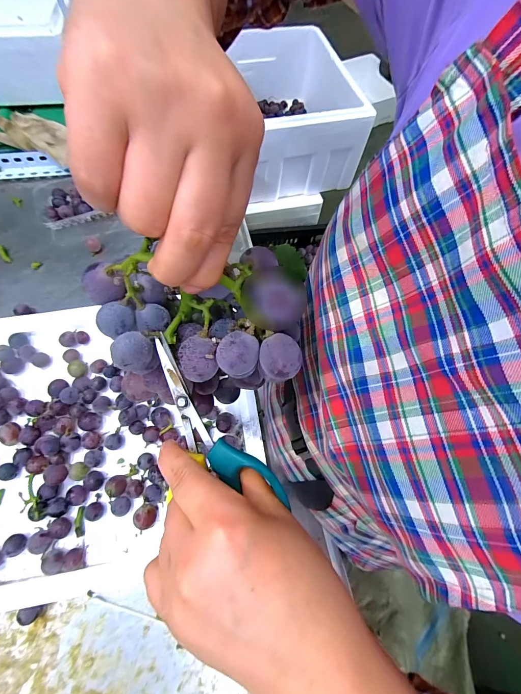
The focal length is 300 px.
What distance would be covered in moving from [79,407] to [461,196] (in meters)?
0.471

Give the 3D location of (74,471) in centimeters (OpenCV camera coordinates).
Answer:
(-24.2, 16.3, 38.4)

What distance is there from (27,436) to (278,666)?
1.373ft

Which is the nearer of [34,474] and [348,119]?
[34,474]

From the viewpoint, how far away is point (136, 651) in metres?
0.339

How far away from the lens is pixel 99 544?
364mm

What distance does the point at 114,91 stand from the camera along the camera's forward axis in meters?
0.098

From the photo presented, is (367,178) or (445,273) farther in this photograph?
(367,178)

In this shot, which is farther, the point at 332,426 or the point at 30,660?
the point at 30,660

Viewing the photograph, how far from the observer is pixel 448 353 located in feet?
0.534

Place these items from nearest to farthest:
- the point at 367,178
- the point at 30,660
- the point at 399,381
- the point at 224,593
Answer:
the point at 224,593 → the point at 399,381 → the point at 367,178 → the point at 30,660

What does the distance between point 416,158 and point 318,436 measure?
20.6cm

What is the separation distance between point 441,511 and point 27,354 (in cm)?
53.3

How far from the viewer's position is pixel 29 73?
587 mm

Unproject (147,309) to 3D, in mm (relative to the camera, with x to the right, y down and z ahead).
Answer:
(-71, -23, 187)

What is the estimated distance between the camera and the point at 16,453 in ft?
1.269

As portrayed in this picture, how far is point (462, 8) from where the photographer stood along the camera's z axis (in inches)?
6.34

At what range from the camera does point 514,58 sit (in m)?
0.139

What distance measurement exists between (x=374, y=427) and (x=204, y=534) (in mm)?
113

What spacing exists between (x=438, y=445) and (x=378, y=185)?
16.0 centimetres

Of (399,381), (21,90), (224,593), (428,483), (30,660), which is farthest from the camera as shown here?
(21,90)

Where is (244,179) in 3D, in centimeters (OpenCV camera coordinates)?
(-0.7, -7.4, 13.3)

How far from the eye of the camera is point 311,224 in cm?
90.2
